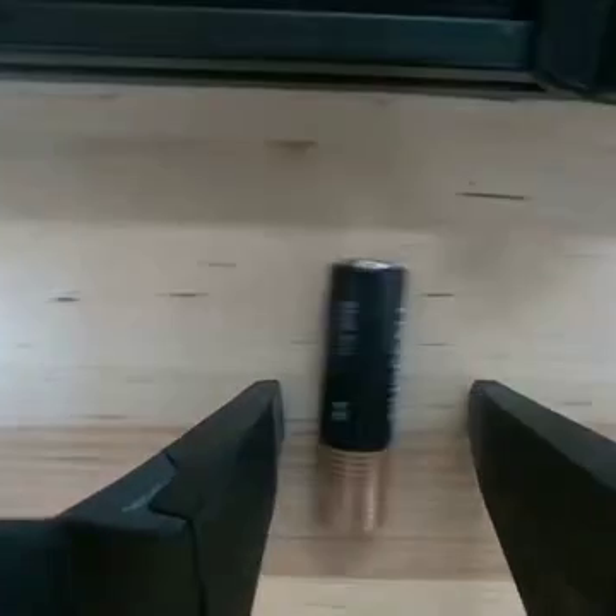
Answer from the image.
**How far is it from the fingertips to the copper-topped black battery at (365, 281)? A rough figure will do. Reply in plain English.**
Straight-line range from the fingertips to the copper-topped black battery at (365, 281): 3 cm.

